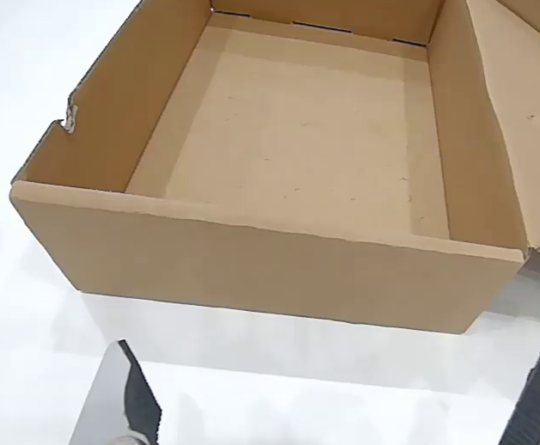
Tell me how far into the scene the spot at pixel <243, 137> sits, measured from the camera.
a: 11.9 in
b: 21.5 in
a
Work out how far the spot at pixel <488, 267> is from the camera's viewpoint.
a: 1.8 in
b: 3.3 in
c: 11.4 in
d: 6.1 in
d
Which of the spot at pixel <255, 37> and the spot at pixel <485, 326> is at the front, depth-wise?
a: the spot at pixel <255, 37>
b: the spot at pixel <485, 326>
b
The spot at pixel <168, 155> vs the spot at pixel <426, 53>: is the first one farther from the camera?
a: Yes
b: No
b
